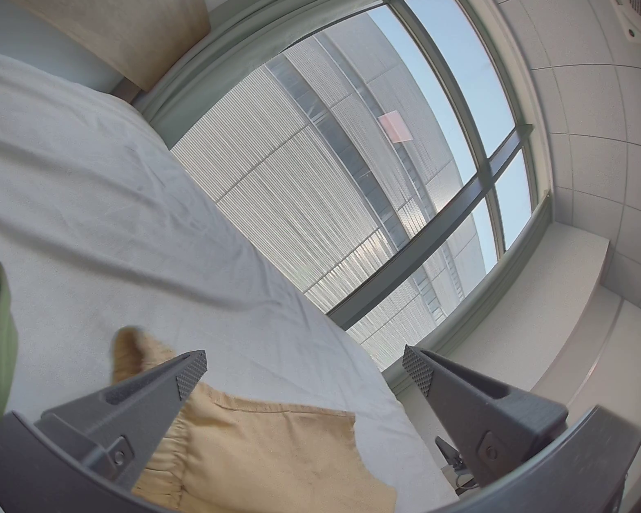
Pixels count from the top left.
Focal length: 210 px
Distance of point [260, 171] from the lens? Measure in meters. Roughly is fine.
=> 0.95
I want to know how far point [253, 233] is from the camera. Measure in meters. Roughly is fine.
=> 1.04
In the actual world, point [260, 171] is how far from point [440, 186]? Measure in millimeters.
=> 1215
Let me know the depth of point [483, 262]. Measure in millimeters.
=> 1680
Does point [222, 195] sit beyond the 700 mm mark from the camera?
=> yes
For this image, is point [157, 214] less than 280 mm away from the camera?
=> no
